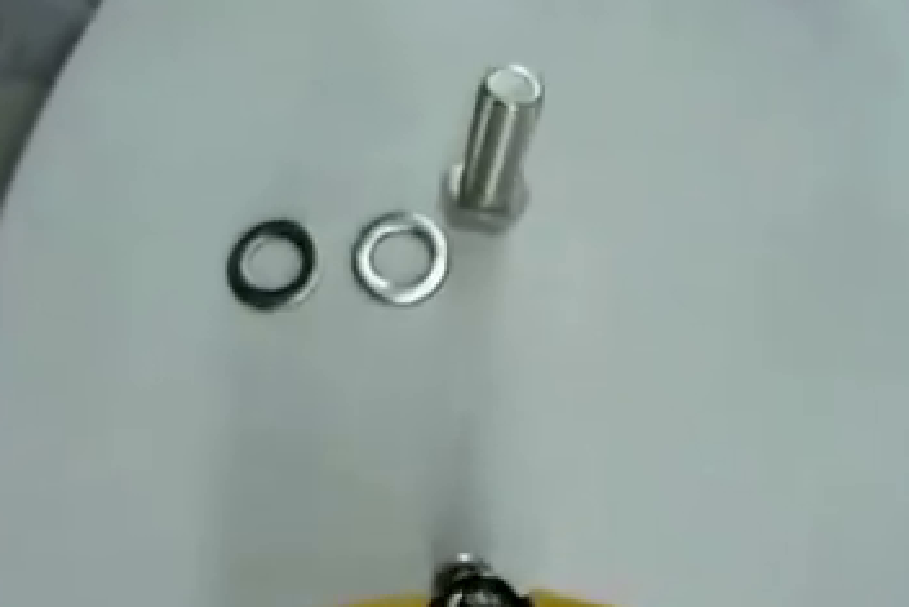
Input: how wide the small washer at (398, 223) is? Report lengths in m. No need to be exact.
Output: I'd estimate 0.03 m.
